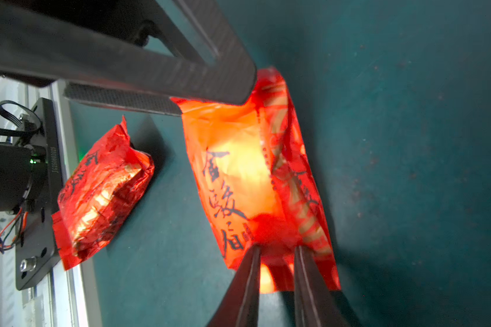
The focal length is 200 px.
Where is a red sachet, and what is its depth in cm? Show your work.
Pixel: (100, 193)
Opposite edges: (59, 253), (132, 148)
Apparent span = sqrt((132 - 59)**2 + (253 - 148)**2) = 128 px
Physical span ~ 8.9 cm
Depth = focal length * physical span / apparent span = 200 * 8.9 / 128 = 13.9 cm
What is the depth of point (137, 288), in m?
0.142
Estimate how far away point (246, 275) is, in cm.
7.6
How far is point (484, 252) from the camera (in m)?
0.076
